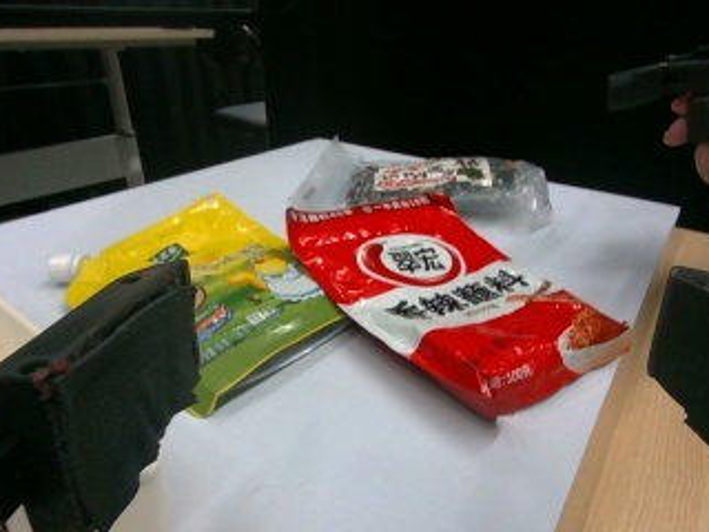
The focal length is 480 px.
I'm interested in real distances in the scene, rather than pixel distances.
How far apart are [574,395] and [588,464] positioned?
0.04 m

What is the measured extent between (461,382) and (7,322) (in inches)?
8.41

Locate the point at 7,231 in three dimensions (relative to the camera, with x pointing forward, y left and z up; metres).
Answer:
(0.435, 0.303, 0.030)

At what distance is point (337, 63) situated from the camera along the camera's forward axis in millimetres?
1278

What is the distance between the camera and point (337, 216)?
37.2 centimetres

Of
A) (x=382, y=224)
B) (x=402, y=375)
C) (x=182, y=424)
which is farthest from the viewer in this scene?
(x=382, y=224)

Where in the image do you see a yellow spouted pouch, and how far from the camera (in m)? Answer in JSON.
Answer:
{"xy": [218, 284], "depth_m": 0.304}

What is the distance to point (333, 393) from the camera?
9.91 inches

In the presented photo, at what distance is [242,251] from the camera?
0.36 metres

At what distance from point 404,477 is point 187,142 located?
2384mm

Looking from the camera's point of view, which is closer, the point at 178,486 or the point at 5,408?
the point at 5,408

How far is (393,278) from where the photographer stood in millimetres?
321

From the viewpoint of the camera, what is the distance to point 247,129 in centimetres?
185.7

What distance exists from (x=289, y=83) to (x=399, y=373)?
1.38 meters

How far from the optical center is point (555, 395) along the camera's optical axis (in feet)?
0.83

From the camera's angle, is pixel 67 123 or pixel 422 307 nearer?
pixel 422 307

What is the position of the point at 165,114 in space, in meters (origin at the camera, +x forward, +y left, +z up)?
(2.235, 0.862, 0.693)

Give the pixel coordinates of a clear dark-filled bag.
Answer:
(442, 185)

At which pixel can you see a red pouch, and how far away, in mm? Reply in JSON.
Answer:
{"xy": [457, 300], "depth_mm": 304}

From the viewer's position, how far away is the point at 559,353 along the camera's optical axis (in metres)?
0.25
